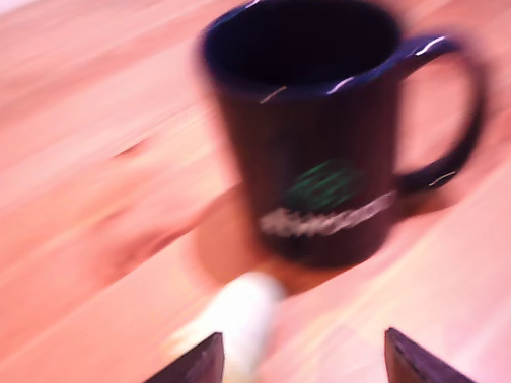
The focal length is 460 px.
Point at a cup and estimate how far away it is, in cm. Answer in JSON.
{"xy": [321, 128], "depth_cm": 15.9}
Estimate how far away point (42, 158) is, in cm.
30.9
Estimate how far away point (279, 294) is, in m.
0.215
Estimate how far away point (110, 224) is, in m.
0.259
